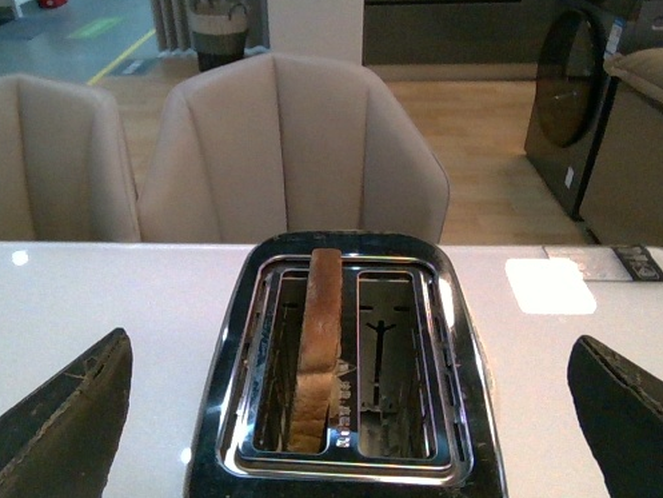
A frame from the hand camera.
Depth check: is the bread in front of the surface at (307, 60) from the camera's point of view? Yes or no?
yes
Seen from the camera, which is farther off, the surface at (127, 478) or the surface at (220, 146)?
surface at (220, 146)
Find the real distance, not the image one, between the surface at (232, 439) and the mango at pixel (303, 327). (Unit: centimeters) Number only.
can't see any mango
